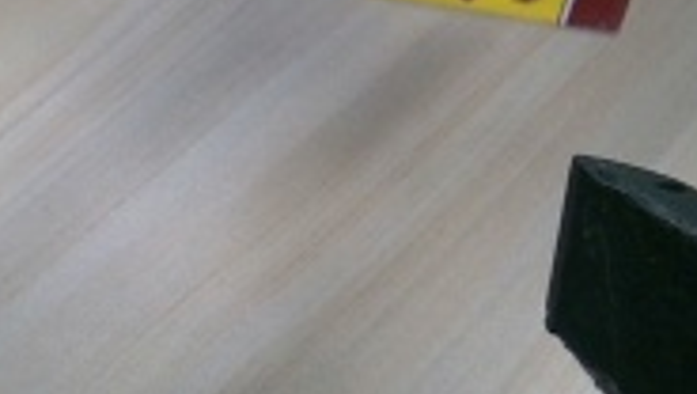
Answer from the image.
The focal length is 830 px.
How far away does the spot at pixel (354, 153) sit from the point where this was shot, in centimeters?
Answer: ~19.5 centimetres
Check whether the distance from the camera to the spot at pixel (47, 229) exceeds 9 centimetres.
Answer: yes
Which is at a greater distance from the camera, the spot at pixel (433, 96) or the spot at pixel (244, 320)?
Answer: the spot at pixel (433, 96)
